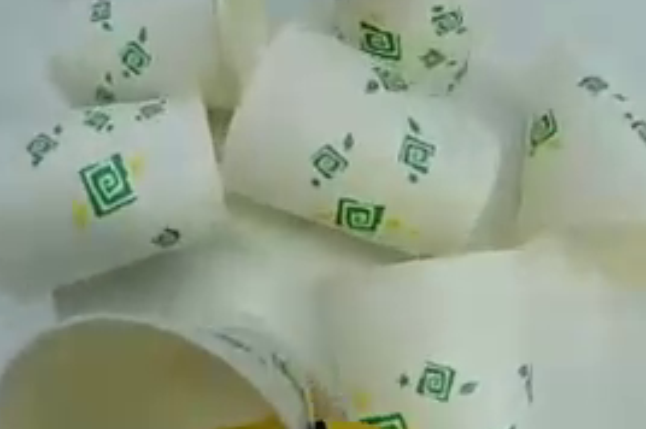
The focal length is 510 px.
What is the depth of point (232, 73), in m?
0.183
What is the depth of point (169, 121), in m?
0.166
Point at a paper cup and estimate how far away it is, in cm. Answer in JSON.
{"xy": [348, 155], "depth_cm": 15.9}
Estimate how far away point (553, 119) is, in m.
0.171
